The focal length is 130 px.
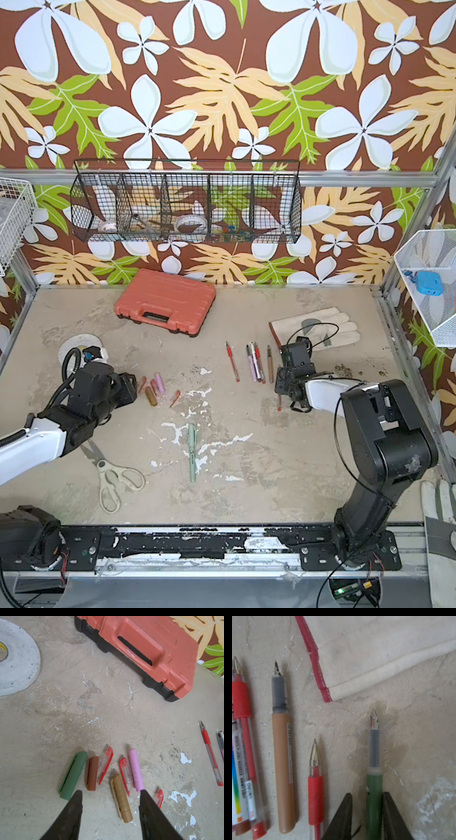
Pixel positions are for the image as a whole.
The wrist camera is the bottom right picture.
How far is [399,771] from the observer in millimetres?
96

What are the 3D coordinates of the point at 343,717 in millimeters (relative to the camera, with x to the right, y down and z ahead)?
(1, -8, 110)

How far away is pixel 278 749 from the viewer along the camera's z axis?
0.354 ft

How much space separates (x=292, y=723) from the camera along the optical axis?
0.118 meters

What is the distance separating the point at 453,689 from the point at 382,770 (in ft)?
0.282

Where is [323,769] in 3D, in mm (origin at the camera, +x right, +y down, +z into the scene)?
(-15, 30, 108)

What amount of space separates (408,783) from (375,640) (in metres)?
0.107

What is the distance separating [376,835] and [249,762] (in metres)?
0.105

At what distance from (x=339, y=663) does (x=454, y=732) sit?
10.3 centimetres

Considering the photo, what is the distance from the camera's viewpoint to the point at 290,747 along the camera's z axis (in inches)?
4.31

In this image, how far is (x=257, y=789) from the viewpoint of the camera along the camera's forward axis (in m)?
0.111

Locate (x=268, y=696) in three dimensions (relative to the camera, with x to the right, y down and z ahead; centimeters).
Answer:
(-6.4, -2.6, 12.7)

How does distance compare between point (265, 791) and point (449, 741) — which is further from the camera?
point (265, 791)

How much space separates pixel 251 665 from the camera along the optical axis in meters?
0.135

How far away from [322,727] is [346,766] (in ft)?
0.119

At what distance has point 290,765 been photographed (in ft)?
0.351

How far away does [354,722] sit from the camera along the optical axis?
0.108 meters

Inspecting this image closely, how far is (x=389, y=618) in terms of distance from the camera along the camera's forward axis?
100 millimetres

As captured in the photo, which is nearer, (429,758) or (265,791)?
(429,758)

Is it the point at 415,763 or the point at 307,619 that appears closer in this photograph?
the point at 415,763
